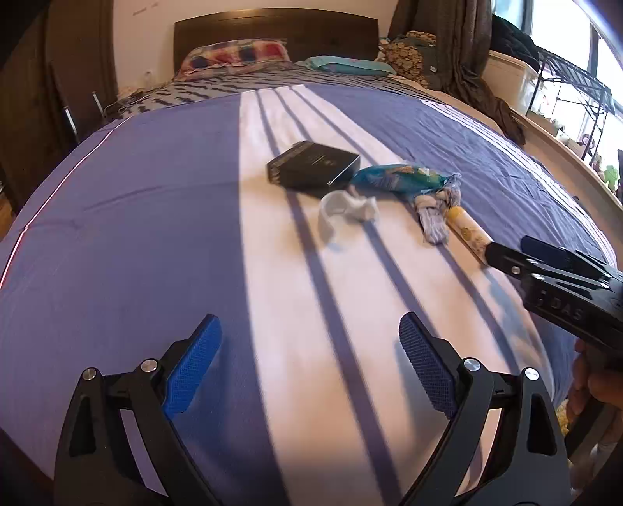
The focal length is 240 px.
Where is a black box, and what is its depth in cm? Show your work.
Location: (313, 166)
Endpoints: (273, 158), (351, 179)
Apparent size = √((351 - 273)² + (179 - 158)²) = 81 px
Physical size ≈ 7.9 cm
Depth = focal length · physical size / apparent size = 240 · 7.9 / 81 = 23.4 cm
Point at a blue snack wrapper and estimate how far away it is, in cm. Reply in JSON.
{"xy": [393, 177], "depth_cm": 20.6}
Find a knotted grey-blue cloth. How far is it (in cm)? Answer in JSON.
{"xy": [432, 217], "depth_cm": 18.8}
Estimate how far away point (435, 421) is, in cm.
9.1
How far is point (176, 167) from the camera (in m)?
0.256
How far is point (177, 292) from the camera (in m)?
0.141
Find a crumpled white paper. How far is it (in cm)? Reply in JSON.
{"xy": [346, 212], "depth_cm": 19.7}
